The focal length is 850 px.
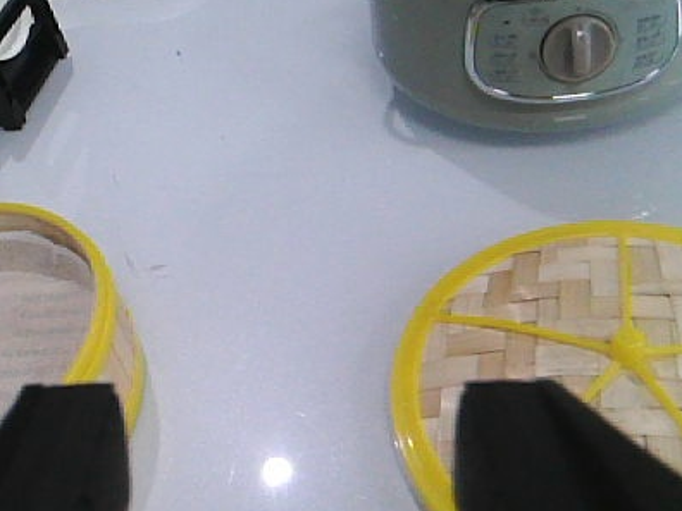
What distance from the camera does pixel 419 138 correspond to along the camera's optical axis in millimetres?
600

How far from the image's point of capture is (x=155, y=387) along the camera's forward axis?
47.7 cm

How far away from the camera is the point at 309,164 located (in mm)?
598

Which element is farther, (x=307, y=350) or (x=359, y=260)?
(x=359, y=260)

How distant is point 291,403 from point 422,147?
0.22 metres

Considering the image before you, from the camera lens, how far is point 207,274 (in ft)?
1.75

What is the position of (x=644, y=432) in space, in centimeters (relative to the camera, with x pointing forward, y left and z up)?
(38.3, -12.9, -7.6)

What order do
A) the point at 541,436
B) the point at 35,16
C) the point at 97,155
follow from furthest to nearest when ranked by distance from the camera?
1. the point at 35,16
2. the point at 97,155
3. the point at 541,436

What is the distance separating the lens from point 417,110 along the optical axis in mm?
623

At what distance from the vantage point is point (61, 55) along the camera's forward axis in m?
0.75

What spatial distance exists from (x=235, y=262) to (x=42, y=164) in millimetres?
209

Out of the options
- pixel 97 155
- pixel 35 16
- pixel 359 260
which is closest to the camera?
pixel 359 260

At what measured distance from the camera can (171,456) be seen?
444 millimetres

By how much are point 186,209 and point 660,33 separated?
31.4cm

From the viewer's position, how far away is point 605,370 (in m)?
0.40

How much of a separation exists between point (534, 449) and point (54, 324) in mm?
425

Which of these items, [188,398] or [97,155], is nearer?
[188,398]

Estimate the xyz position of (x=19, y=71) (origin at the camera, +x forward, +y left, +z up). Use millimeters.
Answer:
(687, 269, 154)

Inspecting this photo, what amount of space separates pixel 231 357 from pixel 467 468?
39.0cm

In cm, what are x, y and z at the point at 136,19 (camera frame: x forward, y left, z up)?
(77.9, 19.2, 22.2)

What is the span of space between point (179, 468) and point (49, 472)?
1.199 ft

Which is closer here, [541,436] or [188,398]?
[541,436]

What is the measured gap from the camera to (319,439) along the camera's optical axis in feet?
1.45
